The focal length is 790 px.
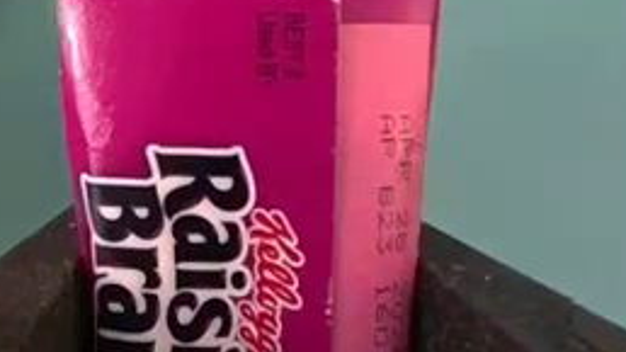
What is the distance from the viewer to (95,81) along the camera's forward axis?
0.251ft

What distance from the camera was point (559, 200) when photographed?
25.9 centimetres

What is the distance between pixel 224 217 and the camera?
3.13 inches

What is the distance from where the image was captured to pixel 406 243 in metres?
0.088

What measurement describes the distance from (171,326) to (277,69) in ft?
0.094

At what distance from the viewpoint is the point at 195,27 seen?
2.96 inches

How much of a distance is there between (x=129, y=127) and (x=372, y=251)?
2.8 centimetres

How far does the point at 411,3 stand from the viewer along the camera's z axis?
0.264ft

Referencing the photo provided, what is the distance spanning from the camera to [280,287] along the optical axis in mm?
82

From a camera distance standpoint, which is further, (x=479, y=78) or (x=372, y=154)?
(x=479, y=78)

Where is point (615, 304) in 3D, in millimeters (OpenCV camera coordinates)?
(88, 37, 260)

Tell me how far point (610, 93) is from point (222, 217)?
0.698 ft

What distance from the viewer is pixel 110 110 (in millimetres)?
77

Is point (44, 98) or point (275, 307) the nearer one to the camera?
point (275, 307)

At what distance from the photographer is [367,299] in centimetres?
8.5

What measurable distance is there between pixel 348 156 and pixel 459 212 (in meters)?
0.178

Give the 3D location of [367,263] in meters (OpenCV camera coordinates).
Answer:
(0.005, 0.009, 0.084)

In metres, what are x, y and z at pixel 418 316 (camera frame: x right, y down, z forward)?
(0.011, 0.015, 0.090)

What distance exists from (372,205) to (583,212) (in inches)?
7.57

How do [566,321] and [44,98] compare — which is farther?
[44,98]

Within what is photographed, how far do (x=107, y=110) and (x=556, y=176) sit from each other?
8.09 inches
